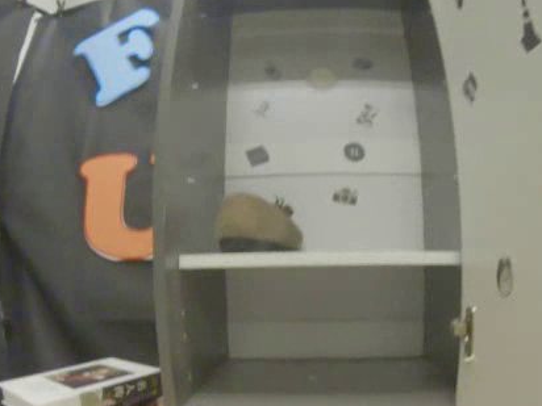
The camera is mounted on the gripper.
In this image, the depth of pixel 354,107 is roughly seven hundred fifty-four millimetres.
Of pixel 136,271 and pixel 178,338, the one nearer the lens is pixel 178,338.
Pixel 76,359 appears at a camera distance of nine hundred thirteen millimetres.
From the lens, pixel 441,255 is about four hundred sixty millimetres away.
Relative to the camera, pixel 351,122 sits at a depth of seven hundred forty-eight millimetres.
